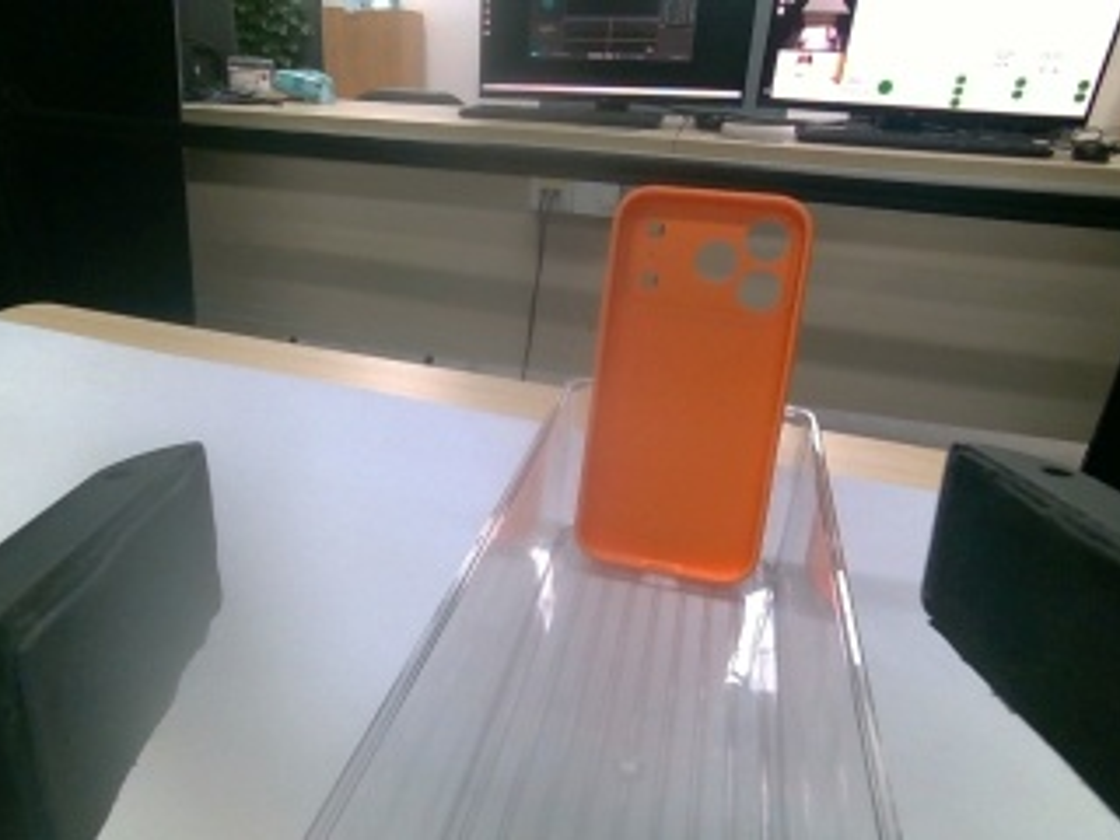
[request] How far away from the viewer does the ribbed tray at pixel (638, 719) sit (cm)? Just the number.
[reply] 24.9
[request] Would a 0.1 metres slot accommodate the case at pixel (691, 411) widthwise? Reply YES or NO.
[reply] YES
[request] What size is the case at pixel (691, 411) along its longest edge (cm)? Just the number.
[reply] 15.3
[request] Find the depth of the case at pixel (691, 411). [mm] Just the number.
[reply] 306
